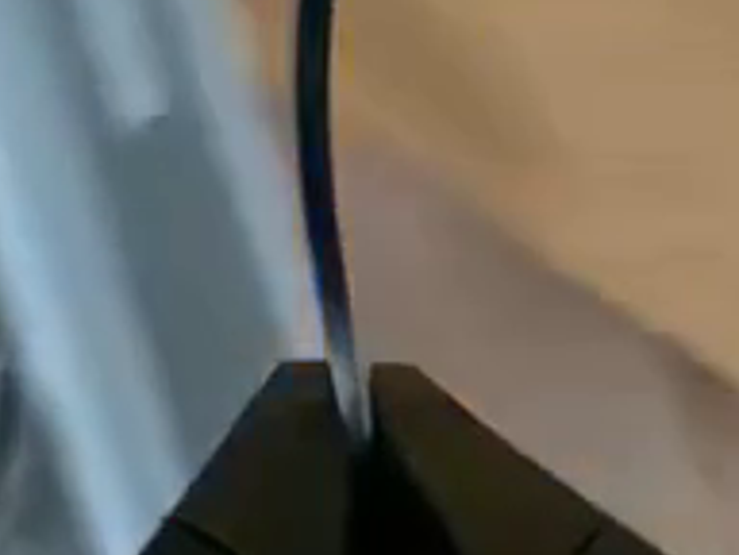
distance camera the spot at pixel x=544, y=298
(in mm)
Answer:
277 mm
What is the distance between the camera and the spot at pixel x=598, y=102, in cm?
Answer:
26.7 cm
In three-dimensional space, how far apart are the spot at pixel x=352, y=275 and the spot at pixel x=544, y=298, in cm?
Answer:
4.3 cm
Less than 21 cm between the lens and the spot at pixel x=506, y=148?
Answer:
no
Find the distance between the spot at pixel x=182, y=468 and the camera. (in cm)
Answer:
29.0 cm
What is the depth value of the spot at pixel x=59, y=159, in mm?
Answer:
284 mm
